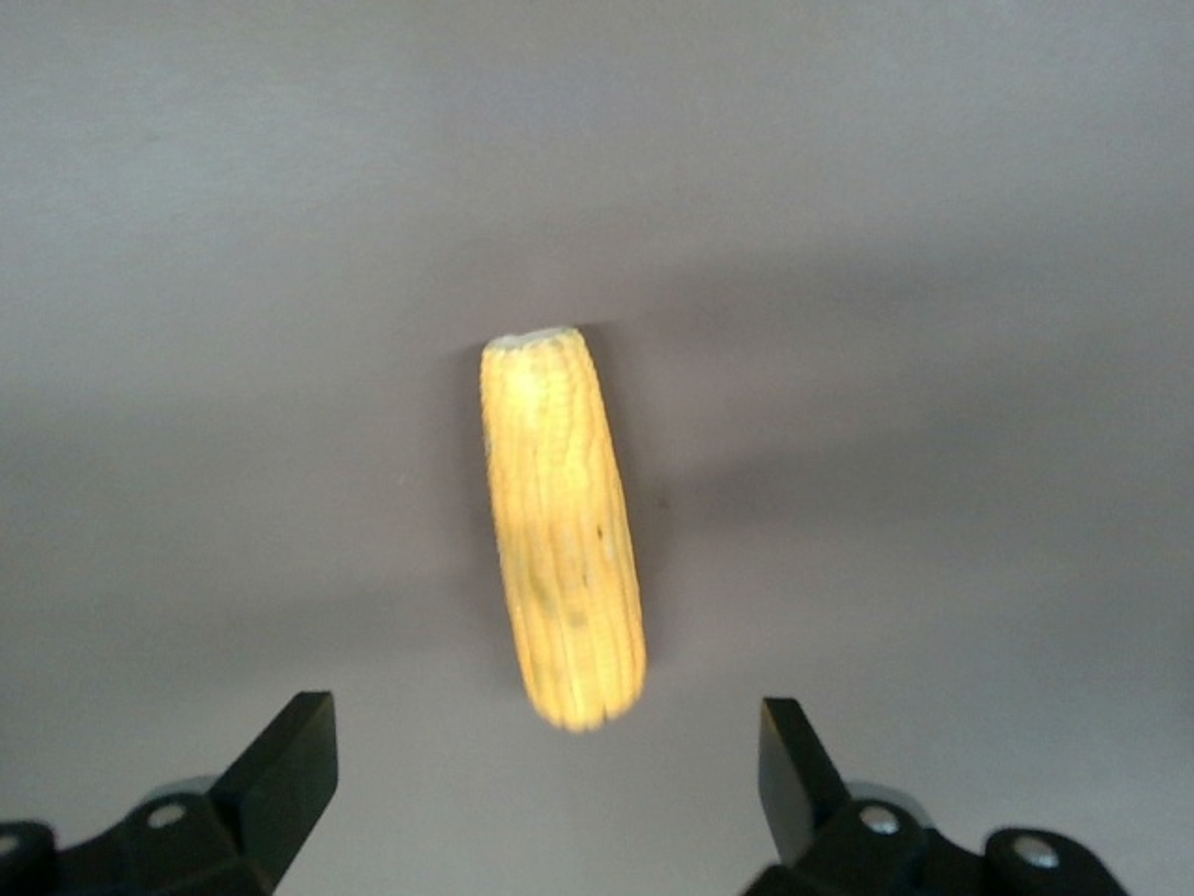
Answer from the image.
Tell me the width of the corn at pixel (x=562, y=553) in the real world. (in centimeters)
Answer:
5
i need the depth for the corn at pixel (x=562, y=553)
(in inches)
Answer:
10
